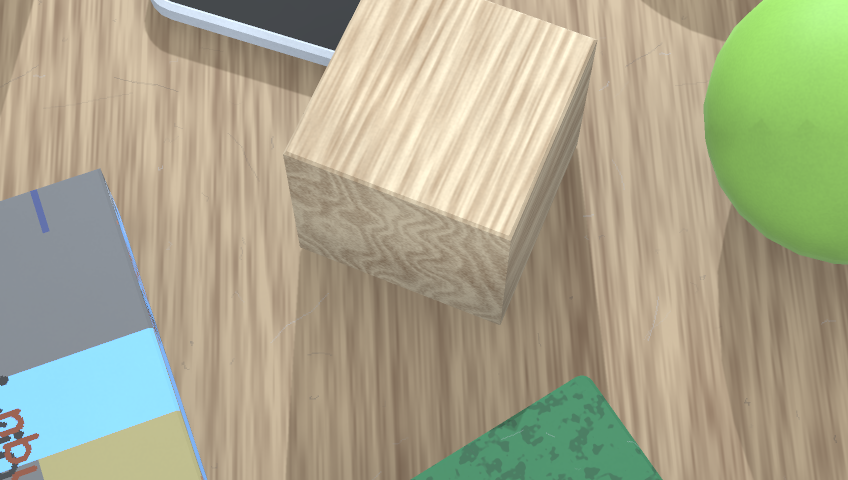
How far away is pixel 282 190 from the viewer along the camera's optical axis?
0.43m

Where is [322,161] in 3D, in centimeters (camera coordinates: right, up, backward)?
(-2.4, 1.8, -37.3)

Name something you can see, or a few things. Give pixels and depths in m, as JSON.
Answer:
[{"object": "cube", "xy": [439, 146], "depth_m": 0.375}]

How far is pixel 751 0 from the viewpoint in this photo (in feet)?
1.50

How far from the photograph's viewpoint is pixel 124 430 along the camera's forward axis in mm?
376

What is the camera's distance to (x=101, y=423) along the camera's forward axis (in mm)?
377

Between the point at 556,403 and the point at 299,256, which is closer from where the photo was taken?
the point at 556,403

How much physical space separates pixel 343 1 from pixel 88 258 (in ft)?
0.35

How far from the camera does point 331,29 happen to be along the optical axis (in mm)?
444

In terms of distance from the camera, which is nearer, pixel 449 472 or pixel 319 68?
pixel 449 472

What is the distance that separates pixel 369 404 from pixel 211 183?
0.250 ft

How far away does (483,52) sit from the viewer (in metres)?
0.39

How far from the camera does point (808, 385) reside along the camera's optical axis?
412 millimetres

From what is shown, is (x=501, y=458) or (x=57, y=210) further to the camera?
(x=57, y=210)

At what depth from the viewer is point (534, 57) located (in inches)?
15.12

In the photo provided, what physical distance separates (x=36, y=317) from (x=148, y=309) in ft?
0.09

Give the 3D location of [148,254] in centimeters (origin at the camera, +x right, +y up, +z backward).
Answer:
(-7.3, -0.4, -42.6)

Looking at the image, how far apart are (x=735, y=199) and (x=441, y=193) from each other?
0.08 metres
